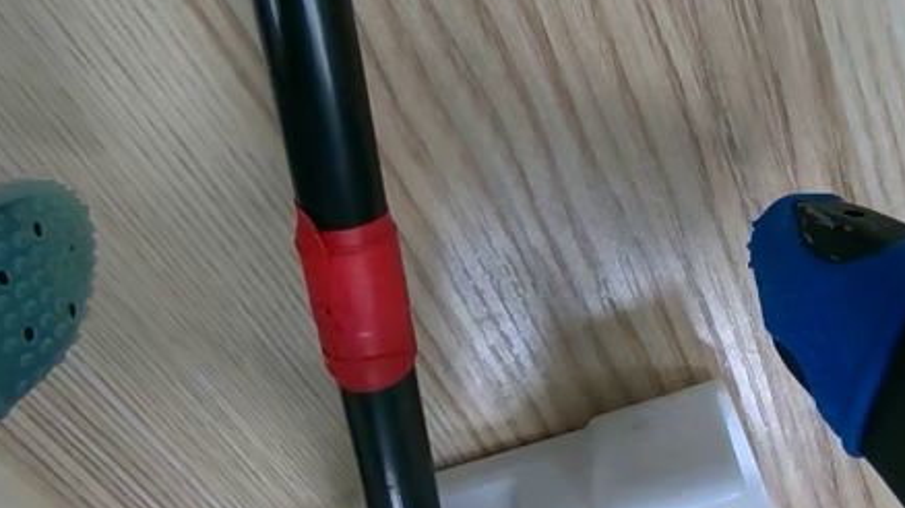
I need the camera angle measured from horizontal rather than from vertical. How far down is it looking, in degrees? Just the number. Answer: 56
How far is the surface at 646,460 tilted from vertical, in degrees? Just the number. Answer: 8
